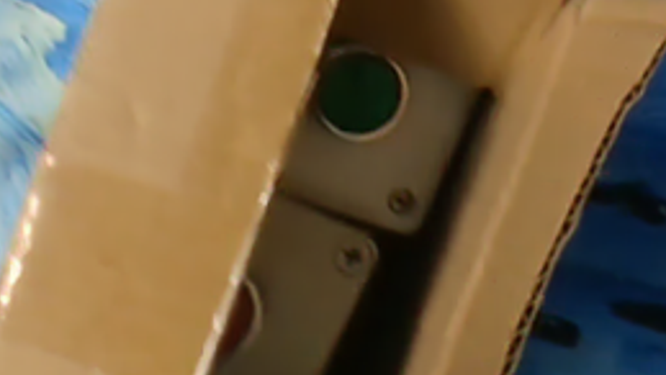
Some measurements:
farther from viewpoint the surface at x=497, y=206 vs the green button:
the green button
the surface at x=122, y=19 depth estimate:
277 mm
